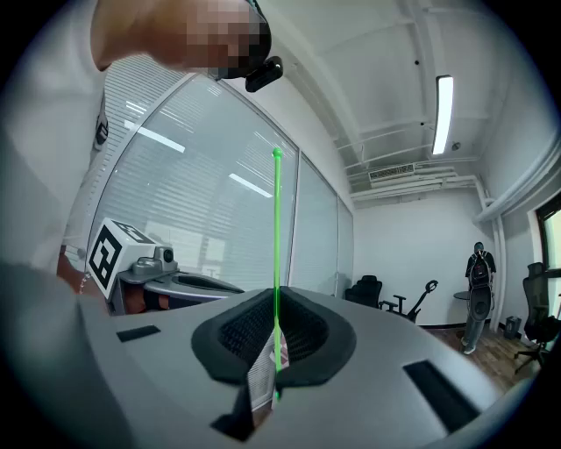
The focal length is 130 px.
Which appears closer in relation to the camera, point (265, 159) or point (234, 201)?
point (234, 201)

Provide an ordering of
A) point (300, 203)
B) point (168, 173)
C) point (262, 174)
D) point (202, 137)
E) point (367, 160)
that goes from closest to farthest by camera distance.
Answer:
1. point (168, 173)
2. point (202, 137)
3. point (262, 174)
4. point (300, 203)
5. point (367, 160)

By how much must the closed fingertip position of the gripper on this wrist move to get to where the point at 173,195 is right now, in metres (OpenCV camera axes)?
(-0.465, -0.174, 0.389)

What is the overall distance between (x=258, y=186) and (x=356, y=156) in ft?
8.410

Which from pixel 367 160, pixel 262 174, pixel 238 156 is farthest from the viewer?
pixel 367 160

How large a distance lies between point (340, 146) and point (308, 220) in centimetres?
206.9

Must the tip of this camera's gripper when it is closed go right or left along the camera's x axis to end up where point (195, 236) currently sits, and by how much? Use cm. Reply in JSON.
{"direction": "left", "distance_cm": 38.5}

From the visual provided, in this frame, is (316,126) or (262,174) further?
(316,126)

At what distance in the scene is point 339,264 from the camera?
180.5cm

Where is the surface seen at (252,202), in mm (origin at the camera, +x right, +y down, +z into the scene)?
(-166, -125, 810)

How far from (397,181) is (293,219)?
2.442 m

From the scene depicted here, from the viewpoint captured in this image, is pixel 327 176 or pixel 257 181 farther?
pixel 327 176

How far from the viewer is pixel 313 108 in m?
1.734

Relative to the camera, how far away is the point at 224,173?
0.689 meters

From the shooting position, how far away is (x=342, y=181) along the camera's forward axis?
2349mm

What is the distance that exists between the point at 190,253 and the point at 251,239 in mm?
342

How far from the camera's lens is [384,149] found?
6.527ft

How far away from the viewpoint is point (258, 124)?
2.967 ft

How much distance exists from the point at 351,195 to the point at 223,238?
2.800 meters

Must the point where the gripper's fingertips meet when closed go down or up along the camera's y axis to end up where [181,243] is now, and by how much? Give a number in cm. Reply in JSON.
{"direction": "down", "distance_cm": 4.1}

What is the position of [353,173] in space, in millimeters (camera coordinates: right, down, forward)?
(1703, -1126, 2714)

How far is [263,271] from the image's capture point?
2.663 feet

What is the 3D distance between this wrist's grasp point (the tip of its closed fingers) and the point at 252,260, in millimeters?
701

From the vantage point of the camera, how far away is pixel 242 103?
796 millimetres

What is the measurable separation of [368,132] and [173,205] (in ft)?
9.258

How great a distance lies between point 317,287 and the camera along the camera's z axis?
49.59 inches

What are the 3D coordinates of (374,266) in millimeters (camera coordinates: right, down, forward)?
(1990, 921, 2351)
